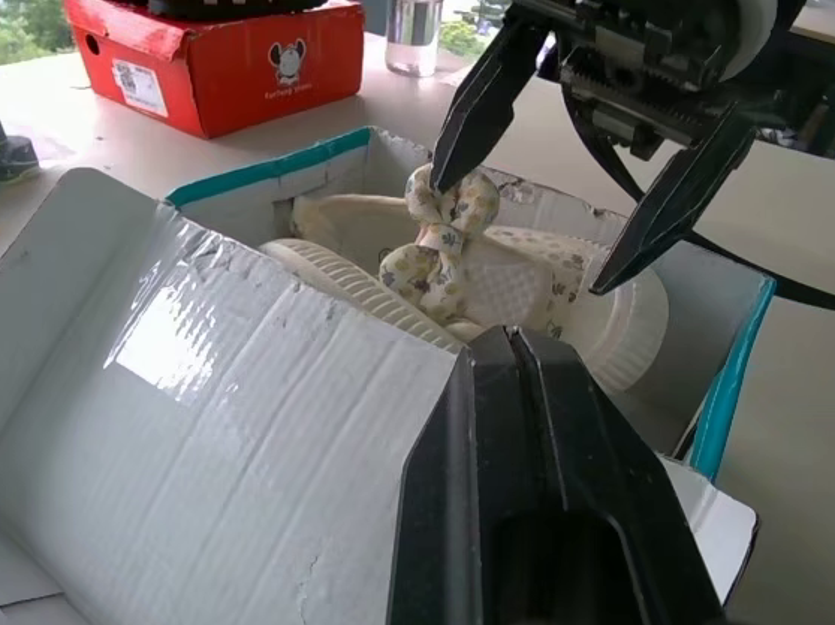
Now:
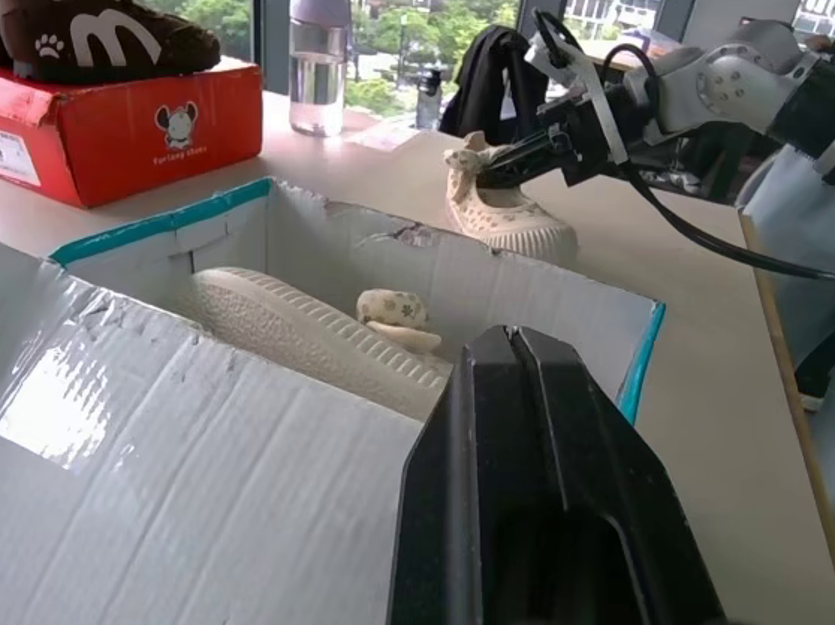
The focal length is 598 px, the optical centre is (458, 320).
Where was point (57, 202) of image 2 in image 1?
[182, 132]
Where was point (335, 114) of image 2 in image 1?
[430, 55]
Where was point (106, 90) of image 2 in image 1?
[228, 27]
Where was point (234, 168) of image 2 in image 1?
[335, 105]
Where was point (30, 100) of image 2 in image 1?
[164, 36]
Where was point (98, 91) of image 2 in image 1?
[221, 28]
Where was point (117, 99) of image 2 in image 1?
[237, 35]
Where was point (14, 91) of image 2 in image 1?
[150, 28]
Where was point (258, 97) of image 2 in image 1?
[360, 36]
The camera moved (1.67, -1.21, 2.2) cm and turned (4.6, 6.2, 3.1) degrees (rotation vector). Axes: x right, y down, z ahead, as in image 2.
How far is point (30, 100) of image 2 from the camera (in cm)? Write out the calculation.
In image 1: (164, 36)
Lens distortion: small
Corrected for the turn = (164, 36) rotated by (-4.6, -6.2, -3.1) degrees = (76, 96)
Parallax in x = 76 − 30 = 46 px
Pixels from centre = 76 − 458 = -382 px
Depth = (focal length × move right − pixels from centre × move ahead) ÷ parallax = (598 × 1.67 − (-382) × 2.2) ÷ 46 = (998.66 − (-840.4)) ÷ 46 = 1839.06 ÷ 46 = 40.0 cm
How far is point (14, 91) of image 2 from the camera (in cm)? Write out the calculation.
In image 1: (150, 28)
Lens distortion: small
Corrected for the turn = (150, 28) rotated by (-4.6, -6.2, -3.1) degrees = (61, 88)
Parallax in x = 61 − 14 = 47 px
Pixels from centre = 61 − 458 = -397 px
Depth = (focal length × move right − pixels from centre × move ahead) ÷ parallax = (598 × 1.67 − (-397) × 2.2) ÷ 47 = (998.66 − (-873.4)) ÷ 47 = 1872.06 ÷ 47 = 39.8 cm
